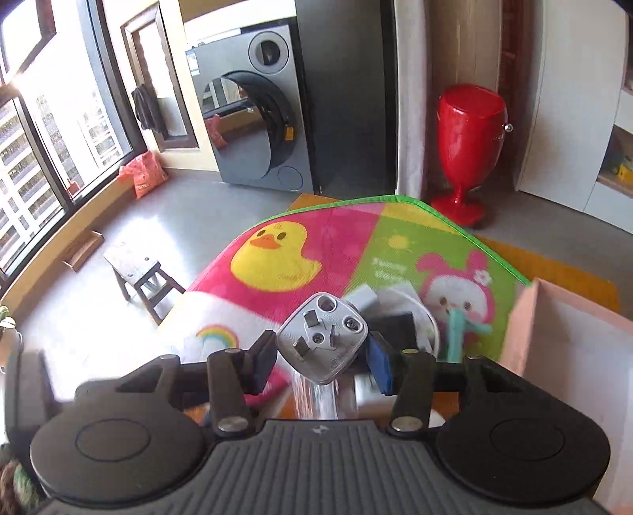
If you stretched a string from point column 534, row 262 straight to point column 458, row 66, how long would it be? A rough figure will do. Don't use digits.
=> one hundred five centimetres
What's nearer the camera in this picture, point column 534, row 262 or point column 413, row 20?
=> point column 534, row 262
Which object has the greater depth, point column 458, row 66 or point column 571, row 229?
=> point column 571, row 229
